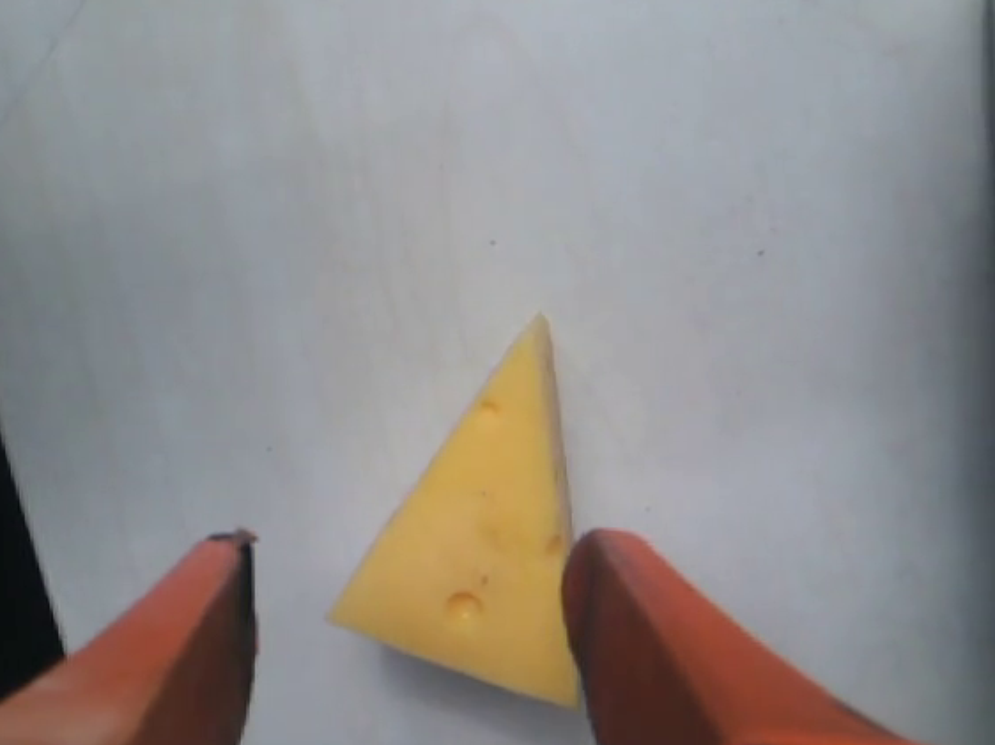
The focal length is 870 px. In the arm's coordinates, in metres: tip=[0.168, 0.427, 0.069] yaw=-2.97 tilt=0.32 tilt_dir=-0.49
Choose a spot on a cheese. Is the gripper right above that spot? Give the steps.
Cheese: pixel (482, 526)
Where the gripper would land: (475, 499)
Offset right in the image ≈ 0.001 m
Offset up in the image ≈ -0.004 m
Image right, in the arm's axes = (cos(yaw), sin(yaw)) = (cos(-2.97), sin(-2.97)) = (-0.985, -0.171)
Image up, in the arm's axes = (-sin(yaw), cos(yaw)) = (0.171, -0.985)
Move = offset right × image right + offset up × image up = 0.001 × (-0.985, -0.171) + (-0.004) × (0.171, -0.985) = (-0.002, 0.004) m
Target = tip + move = (0.168, 0.427) + (-0.002, 0.004) = (0.166, 0.431) m
Length of the move = √((-0.002)² + 0.004²) = 0.004 m
Lined up (within 0.02 m)? 0.004 < 0.02, so yes
